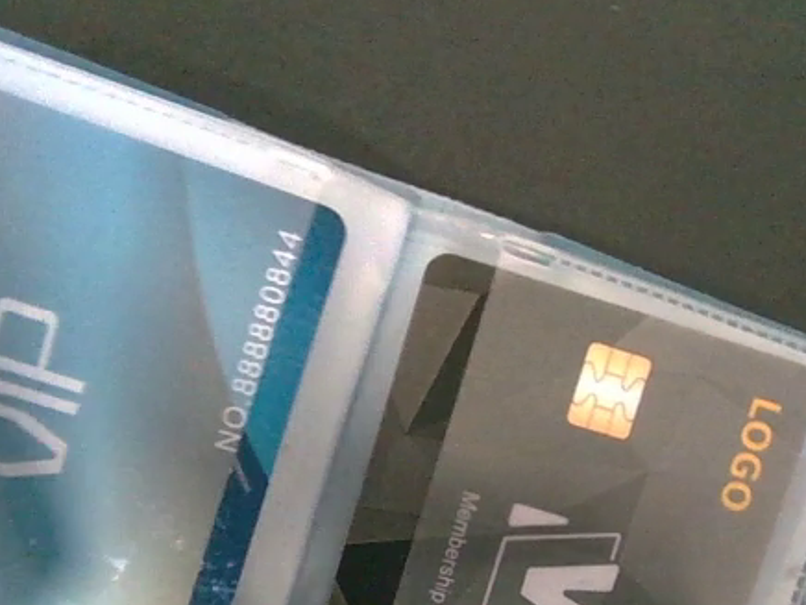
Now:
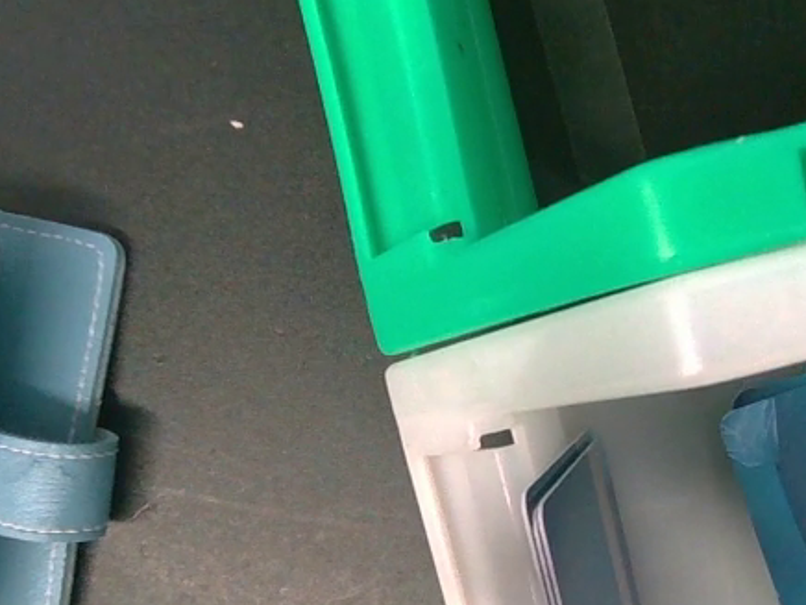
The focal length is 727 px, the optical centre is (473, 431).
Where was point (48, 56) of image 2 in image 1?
[693, 67]
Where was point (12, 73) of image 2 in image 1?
[632, 77]
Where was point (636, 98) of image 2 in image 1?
out of view
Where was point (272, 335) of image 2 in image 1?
out of view
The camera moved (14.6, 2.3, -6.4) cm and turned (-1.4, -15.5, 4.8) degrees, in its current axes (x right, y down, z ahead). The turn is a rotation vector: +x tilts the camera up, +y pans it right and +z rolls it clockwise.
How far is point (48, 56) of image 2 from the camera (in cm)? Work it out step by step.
Match in image 1: (693, 67)
Lens distortion: small
With the camera's turn undone = (693, 67) rotated by (1.4, 15.5, -4.8) degrees = (899, -32)
Disparity in x = 899 - 48 = 851 px
Pixels from centre = 899 - 473 = 426 px
Depth = (focal length × move right - pixels from centre × move ahead) / disparity = (727 × 14.6 - 426 × (-6.4)) / 851 = (10614.2 - (-2726.4)) / 851 = 13340.6 / 851 = 15.7 cm
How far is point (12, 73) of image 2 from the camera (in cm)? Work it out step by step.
Match in image 1: (632, 77)
Lens distortion: small
With the camera's turn undone = (632, 77) rotated by (1.4, 15.5, -4.8) degrees = (824, -4)
Disparity in x = 824 - 12 = 812 px
Pixels from centre = 824 - 473 = 351 px
Depth = (focal length × move right - pixels from centre × move ahead) / disparity = (727 × 14.6 - 351 × (-6.4)) / 812 = (10614.2 - (-2246.4)) / 812 = 12860.6 / 812 = 15.8 cm
